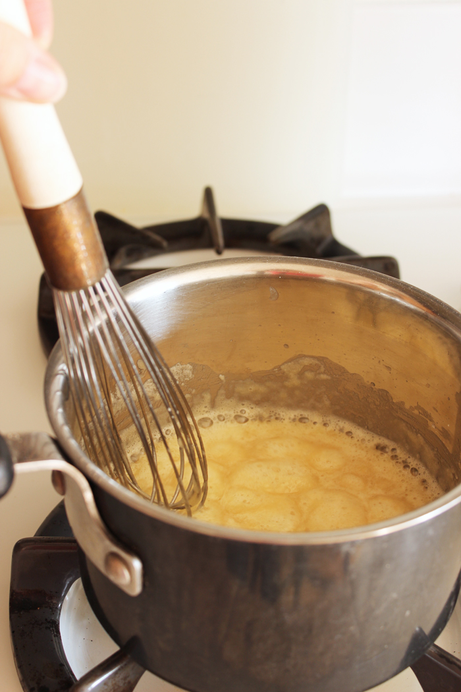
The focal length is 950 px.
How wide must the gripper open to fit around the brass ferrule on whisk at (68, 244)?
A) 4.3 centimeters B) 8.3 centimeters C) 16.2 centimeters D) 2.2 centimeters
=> D
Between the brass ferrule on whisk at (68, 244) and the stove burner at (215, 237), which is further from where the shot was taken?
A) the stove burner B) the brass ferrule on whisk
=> A
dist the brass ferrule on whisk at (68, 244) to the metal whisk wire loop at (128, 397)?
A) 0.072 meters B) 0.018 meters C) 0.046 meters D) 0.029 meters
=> A
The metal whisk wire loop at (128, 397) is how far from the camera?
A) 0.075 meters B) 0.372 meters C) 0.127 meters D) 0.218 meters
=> B
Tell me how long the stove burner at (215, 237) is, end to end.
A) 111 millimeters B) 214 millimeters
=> B
